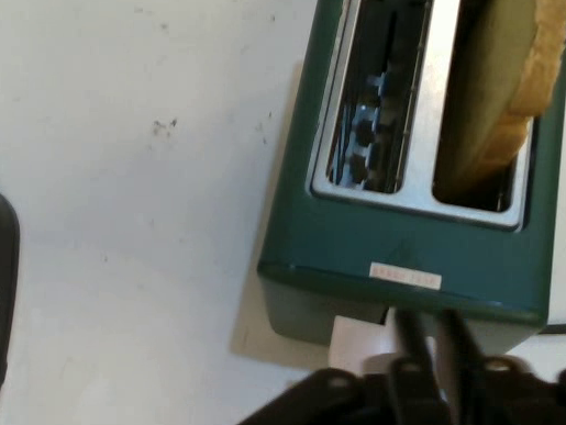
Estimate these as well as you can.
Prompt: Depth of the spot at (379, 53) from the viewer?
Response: Its depth is about 40.3 centimetres.

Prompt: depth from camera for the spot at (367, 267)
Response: That's 27.8 centimetres.

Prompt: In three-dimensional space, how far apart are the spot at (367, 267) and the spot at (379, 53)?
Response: It comes to 17.4 centimetres.

